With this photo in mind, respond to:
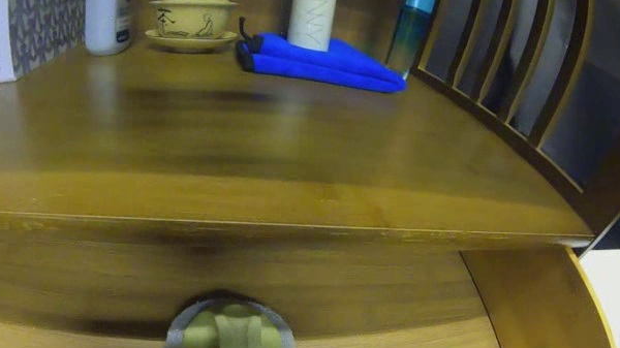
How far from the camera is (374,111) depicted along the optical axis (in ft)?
0.79

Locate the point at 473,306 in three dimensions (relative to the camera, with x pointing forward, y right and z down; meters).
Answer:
(0.247, 0.148, 0.119)

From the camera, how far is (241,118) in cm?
17.7

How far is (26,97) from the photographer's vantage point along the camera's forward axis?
16.0 cm

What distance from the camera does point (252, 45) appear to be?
0.911 feet

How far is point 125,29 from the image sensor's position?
0.846 feet

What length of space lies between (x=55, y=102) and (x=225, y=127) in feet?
0.36

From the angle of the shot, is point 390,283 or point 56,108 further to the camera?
point 390,283

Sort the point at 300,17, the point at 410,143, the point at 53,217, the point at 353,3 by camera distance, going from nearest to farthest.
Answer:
the point at 53,217 < the point at 410,143 < the point at 300,17 < the point at 353,3

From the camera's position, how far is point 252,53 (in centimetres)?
26.2

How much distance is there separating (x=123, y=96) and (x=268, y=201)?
0.13 m

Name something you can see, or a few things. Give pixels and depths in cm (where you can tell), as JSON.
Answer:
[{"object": "countertop", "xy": [190, 150], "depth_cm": 13.9}, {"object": "white bottle", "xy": [109, 0], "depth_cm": 21.7}, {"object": "lidded teacup", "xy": [193, 16], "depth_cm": 25.3}, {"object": "pale green cloth", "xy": [231, 340]}]

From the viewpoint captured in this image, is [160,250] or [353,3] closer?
[160,250]

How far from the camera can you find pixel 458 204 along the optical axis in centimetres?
15.7

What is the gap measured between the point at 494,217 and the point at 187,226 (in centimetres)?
14.9

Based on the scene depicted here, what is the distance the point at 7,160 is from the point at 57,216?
0.185 ft

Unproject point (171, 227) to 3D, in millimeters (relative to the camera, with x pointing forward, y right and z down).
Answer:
(100, -44, 19)

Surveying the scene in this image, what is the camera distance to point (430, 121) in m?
0.26
